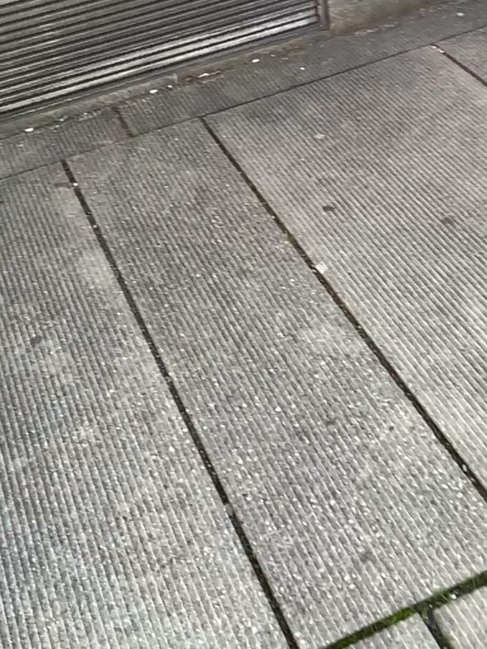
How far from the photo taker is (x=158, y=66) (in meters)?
3.07

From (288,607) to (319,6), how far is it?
1998mm

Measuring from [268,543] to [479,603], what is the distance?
0.36 metres

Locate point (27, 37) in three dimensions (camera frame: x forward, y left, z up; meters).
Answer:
(2.91, 0.59, 0.79)

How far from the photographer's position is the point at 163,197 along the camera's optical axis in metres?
2.69

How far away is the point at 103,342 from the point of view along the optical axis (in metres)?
2.27

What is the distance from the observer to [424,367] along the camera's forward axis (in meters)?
2.05

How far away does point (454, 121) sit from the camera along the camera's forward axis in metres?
2.73

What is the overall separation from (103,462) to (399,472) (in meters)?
0.55

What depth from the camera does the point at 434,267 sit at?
2.27m

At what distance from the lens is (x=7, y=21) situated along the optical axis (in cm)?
287

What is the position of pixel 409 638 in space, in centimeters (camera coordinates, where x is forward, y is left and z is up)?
(162, -25, -47)

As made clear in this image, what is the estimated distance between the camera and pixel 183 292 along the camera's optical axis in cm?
237

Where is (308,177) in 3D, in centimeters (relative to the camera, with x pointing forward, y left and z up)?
(263, -16, 37)

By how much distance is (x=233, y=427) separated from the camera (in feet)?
6.62
